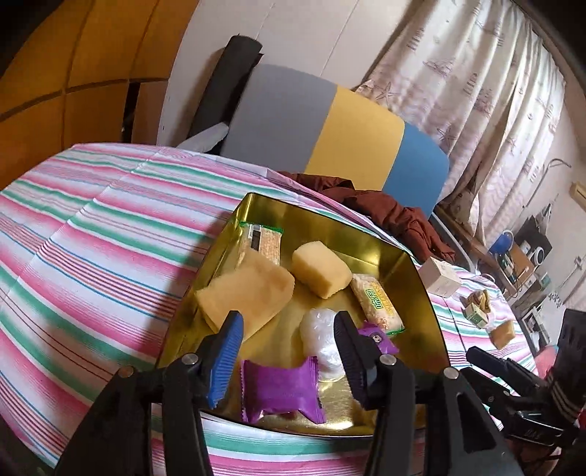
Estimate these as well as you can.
Which of the yellow sponge at <316, 265> and the gold tray at <275, 346> is the camera farther from?
Answer: yellow sponge
What does the yellow sponge at <316, 265> measure across in m? Roughly is fine. Just the number.
Answer: 0.08
